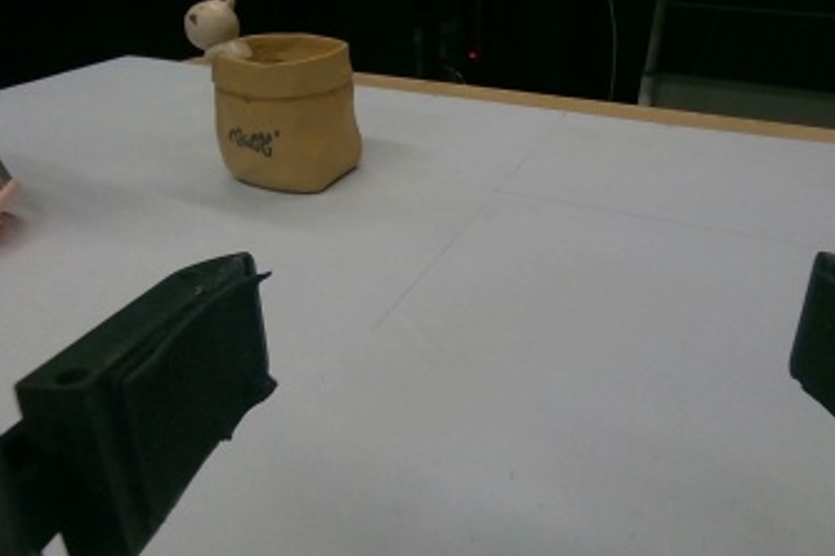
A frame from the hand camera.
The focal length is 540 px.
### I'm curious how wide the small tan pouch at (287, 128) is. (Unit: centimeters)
7.5 cm

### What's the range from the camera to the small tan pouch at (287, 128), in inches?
11.8 in

